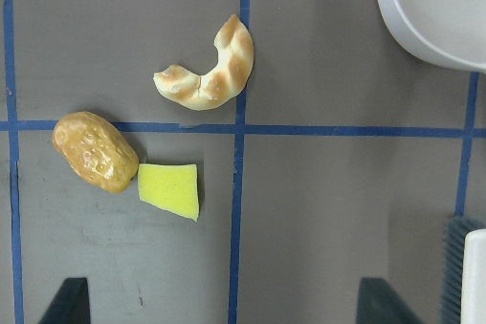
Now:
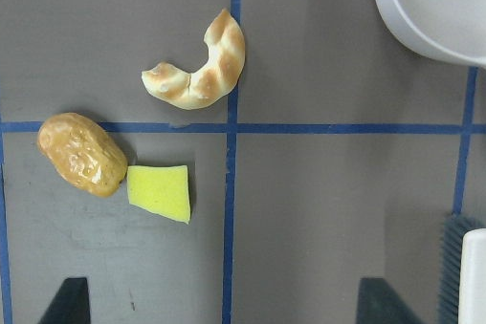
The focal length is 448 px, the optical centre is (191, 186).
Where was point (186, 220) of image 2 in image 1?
[194, 217]
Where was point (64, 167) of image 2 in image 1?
[78, 163]
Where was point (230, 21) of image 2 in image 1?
[239, 26]
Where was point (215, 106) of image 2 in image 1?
[224, 107]
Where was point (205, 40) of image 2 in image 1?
[215, 44]
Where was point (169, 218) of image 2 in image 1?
[178, 215]
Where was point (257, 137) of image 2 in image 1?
[265, 137]
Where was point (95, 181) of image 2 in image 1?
[107, 177]
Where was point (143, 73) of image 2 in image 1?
[156, 74]
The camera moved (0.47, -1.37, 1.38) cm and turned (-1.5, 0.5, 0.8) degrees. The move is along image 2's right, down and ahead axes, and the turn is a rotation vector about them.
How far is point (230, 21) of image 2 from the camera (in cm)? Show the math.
Match in image 1: (239, 26)
Lens distortion: small
Corrected for the turn = (239, 26) rotated by (1.5, -0.5, -0.8) degrees = (233, 12)
Shift in y = 12 - 21 = -9 px, too small to triangulate
Estimated depth: about 42.2 cm
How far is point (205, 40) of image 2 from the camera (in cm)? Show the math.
Match in image 1: (215, 44)
Lens distortion: small
Corrected for the turn = (215, 44) rotated by (1.5, -0.5, -0.8) degrees = (209, 31)
Shift in y = 31 - 40 = -9 px, too small to triangulate
Estimated depth: about 43.4 cm
